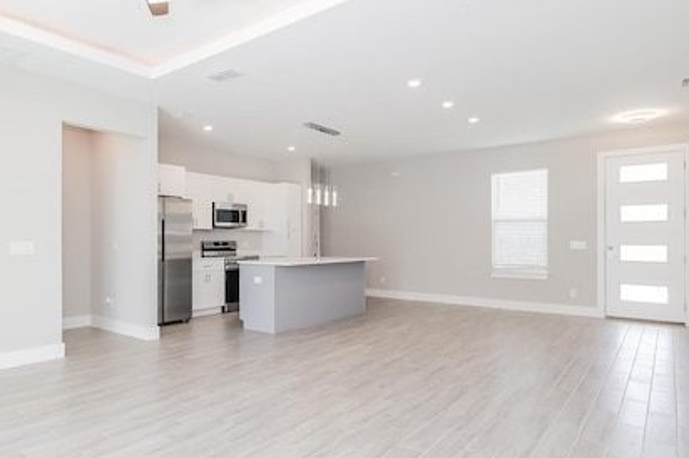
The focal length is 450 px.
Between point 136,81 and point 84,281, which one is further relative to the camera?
point 84,281

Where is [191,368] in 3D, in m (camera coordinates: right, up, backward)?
(-1.44, -1.30, -4.04)

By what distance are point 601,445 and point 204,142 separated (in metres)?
6.72

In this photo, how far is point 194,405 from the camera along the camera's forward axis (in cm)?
315

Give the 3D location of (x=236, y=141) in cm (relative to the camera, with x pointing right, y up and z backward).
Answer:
(-183, 146, -737)

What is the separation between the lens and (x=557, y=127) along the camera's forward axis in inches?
267

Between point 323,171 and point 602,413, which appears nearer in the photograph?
point 602,413

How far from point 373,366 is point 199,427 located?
190cm

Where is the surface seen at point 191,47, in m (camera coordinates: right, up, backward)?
(-1.45, 1.69, -4.09)

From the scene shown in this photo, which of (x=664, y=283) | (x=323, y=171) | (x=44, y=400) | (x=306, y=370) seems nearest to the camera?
(x=44, y=400)

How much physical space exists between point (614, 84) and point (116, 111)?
5.37 metres

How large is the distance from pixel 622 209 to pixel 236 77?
5876 millimetres

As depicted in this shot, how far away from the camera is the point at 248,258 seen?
7.91m

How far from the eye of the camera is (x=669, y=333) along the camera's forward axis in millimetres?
6072

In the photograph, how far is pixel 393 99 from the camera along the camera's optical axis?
5.31 meters

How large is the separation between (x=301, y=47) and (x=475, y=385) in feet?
10.4

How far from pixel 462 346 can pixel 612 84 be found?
3154 mm

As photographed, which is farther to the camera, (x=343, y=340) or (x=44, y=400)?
(x=343, y=340)

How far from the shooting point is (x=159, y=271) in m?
5.81

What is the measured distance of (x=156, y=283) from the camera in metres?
5.19

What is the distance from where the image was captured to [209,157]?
310 inches

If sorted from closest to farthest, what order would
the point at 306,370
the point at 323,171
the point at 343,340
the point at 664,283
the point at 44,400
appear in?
the point at 44,400
the point at 306,370
the point at 343,340
the point at 664,283
the point at 323,171

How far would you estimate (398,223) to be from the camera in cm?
908
